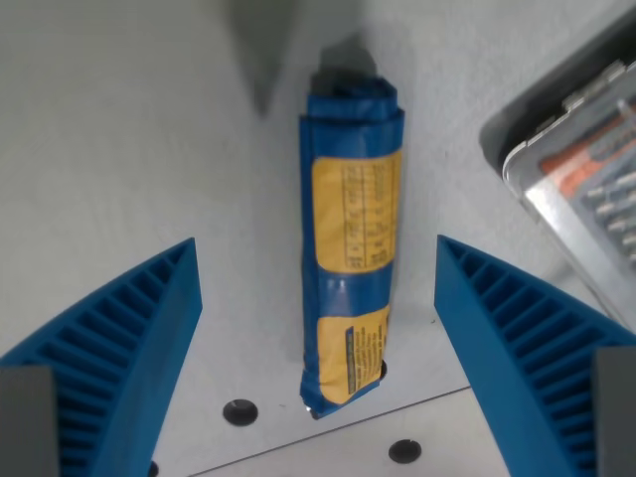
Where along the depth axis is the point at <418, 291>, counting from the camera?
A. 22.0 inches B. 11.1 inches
B. 11.1 inches
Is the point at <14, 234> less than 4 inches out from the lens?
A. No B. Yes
A. No
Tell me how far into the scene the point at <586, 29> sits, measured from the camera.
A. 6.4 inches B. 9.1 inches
B. 9.1 inches
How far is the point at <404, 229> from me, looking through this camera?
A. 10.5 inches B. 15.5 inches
A. 10.5 inches
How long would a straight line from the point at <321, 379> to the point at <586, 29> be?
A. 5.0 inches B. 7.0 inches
B. 7.0 inches
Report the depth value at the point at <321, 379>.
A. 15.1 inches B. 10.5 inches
B. 10.5 inches
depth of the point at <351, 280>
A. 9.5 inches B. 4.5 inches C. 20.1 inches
A. 9.5 inches
